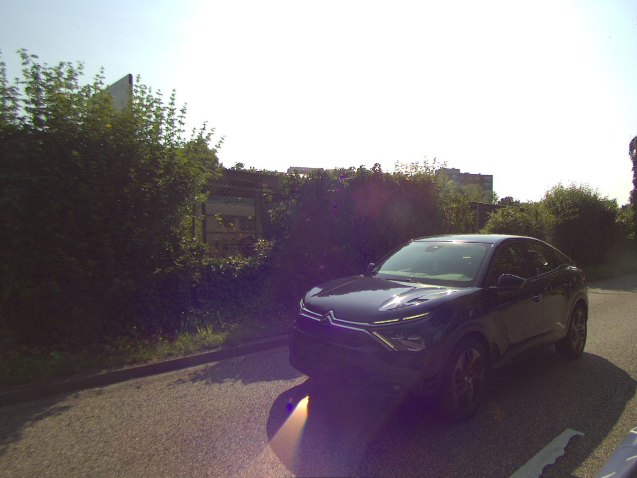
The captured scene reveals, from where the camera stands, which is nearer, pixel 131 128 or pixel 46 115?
pixel 46 115

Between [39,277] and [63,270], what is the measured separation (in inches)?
10.3

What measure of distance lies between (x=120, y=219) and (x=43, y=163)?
100 centimetres

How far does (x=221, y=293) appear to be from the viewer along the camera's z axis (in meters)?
6.11

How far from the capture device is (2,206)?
449 centimetres

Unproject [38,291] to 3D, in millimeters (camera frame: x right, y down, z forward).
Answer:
(-3261, 592, 4685)

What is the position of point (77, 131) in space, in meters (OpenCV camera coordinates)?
(-3.00, -1.28, 4.97)

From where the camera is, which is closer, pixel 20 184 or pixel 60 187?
pixel 20 184

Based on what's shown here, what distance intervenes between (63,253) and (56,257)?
22 centimetres

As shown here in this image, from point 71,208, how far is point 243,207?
13.1 metres

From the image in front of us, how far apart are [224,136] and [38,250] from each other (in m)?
2.75

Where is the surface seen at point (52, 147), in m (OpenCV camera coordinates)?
(-3.11, -1.03, 4.68)

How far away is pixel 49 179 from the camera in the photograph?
4802mm

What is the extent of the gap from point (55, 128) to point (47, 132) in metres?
0.35

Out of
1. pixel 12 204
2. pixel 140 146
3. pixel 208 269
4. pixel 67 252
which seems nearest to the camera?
pixel 12 204

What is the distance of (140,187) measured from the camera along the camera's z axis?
528cm

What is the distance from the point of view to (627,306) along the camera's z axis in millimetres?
8348

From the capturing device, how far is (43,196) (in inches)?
185

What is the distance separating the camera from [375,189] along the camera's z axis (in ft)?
25.9

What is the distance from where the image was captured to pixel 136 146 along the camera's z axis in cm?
548

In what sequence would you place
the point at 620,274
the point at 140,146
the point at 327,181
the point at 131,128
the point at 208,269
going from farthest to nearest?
the point at 620,274 > the point at 327,181 > the point at 208,269 > the point at 140,146 > the point at 131,128

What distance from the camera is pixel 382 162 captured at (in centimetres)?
796
